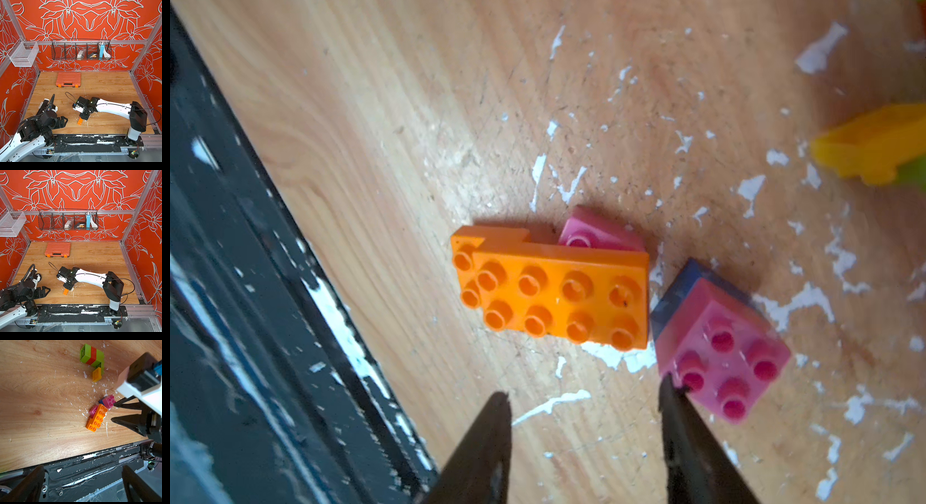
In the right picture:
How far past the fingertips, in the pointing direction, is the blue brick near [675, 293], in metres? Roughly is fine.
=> Around 0.06m.
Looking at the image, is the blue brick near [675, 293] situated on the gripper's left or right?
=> Right.
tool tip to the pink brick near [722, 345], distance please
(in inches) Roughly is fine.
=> Around 2in.
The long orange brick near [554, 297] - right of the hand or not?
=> No.
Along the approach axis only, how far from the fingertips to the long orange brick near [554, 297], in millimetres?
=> Around 39mm.
